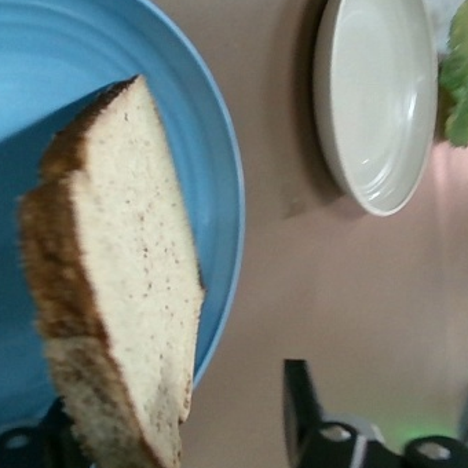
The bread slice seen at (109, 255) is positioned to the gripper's left.
